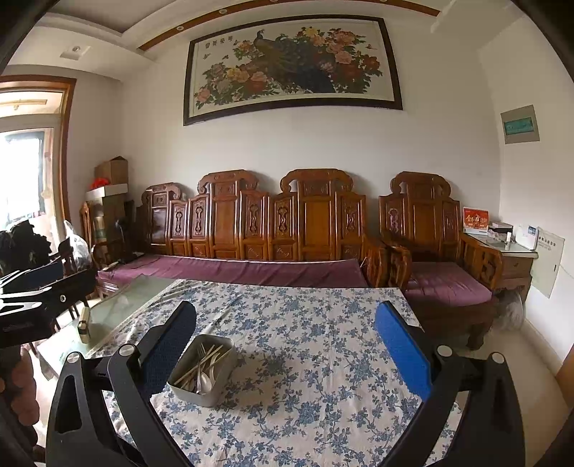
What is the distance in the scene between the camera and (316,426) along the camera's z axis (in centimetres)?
32.8

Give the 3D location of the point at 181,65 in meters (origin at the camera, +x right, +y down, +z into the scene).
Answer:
(-1.001, -1.704, 1.431)

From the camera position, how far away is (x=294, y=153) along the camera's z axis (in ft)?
4.99

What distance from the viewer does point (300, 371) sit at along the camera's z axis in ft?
1.60

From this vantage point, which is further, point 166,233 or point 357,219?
point 166,233

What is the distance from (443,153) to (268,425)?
188.6 centimetres

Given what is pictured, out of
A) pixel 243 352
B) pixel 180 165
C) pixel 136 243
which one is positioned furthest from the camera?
pixel 136 243

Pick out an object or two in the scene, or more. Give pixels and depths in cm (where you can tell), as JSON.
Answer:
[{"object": "small brass-coloured cylinder", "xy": [84, 325]}, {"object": "tin", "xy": [202, 369], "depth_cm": 45.8}]

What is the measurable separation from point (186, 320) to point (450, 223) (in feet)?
5.84

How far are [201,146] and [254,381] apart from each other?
5.730ft

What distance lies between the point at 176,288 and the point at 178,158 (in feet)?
4.27

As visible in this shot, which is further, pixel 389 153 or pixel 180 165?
pixel 180 165

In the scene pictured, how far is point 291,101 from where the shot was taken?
1402 millimetres

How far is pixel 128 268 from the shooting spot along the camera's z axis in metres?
1.41

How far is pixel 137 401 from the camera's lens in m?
0.04

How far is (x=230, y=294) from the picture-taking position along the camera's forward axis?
2.927ft

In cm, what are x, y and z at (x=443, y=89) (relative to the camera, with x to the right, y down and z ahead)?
(128.6, -124.7, 112.0)

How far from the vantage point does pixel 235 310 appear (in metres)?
0.78
